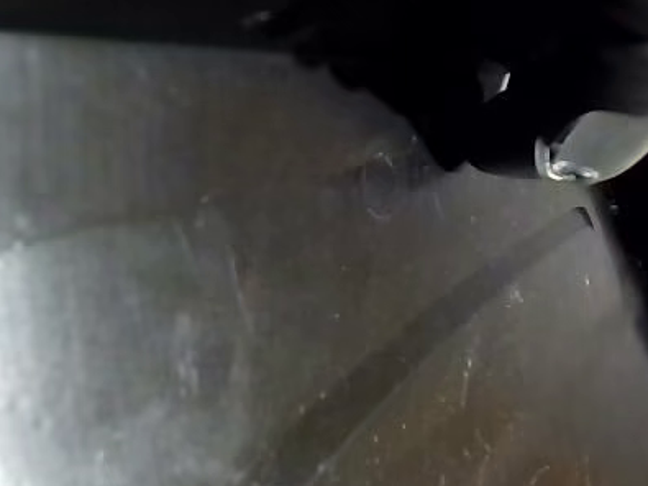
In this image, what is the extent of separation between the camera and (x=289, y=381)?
78 mm

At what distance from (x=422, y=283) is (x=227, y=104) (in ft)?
0.173

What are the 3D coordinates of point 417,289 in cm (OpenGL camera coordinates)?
(1.9, -0.9, -10.1)

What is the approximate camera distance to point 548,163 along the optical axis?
0.096m

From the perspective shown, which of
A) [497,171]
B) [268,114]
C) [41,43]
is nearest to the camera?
[41,43]

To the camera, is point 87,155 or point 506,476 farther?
point 506,476

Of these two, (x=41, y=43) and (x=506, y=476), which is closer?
(x=41, y=43)

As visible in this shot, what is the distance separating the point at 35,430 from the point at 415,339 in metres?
0.067

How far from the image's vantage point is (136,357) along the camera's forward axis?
6.3 centimetres

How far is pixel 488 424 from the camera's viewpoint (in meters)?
0.113

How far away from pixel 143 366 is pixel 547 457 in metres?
0.110

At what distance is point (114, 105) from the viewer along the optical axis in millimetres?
65

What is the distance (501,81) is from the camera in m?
0.095

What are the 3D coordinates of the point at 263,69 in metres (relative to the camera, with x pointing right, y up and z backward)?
(-0.010, 0.030, -0.086)

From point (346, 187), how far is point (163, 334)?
4.2 cm

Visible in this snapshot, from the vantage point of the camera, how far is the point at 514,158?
10.1 cm

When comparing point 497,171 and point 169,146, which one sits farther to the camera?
point 497,171

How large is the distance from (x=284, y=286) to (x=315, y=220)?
1.3 cm

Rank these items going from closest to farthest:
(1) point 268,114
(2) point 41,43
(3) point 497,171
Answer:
1. (2) point 41,43
2. (1) point 268,114
3. (3) point 497,171

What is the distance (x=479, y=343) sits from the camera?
4.54 inches

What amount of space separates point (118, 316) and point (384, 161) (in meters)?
0.058

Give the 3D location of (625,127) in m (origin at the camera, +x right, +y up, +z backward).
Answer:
(0.048, 0.018, -0.079)

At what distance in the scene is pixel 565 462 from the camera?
0.134 m
